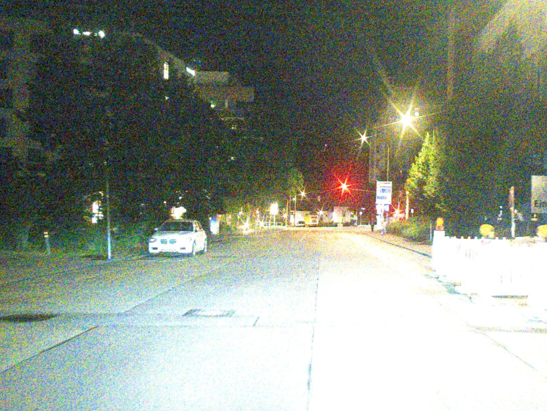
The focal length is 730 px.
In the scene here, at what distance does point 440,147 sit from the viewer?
45.1 m

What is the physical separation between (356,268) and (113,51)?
17632 mm

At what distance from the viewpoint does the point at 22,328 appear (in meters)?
10.6

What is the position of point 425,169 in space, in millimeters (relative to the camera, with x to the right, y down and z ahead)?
(10288, -2347, 48884)

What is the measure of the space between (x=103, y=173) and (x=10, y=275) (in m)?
13.9

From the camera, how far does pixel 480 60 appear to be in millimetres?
40013

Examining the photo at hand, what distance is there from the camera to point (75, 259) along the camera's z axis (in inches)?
1031

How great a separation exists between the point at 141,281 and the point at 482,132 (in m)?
22.2

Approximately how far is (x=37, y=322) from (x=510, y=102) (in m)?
29.4

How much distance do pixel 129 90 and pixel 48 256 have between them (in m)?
11.5

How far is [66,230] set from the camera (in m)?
30.4

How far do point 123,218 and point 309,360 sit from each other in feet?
102

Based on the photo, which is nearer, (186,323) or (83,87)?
(186,323)

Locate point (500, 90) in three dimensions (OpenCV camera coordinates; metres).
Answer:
(11.63, -5.62, 36.57)

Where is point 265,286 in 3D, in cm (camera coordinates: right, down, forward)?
(-17, 177, 1691)

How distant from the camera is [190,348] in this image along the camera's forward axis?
29.0 feet

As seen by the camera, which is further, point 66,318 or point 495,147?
point 495,147

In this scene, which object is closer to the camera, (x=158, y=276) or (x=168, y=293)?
(x=168, y=293)

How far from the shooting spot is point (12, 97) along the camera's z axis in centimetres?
7826

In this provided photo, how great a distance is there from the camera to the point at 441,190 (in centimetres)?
4034

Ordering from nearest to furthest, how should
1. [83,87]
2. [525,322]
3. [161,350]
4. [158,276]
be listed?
[161,350] < [525,322] < [158,276] < [83,87]

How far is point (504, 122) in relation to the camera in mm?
36007

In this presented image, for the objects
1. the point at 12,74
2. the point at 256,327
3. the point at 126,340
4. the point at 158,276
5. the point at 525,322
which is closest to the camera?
the point at 126,340
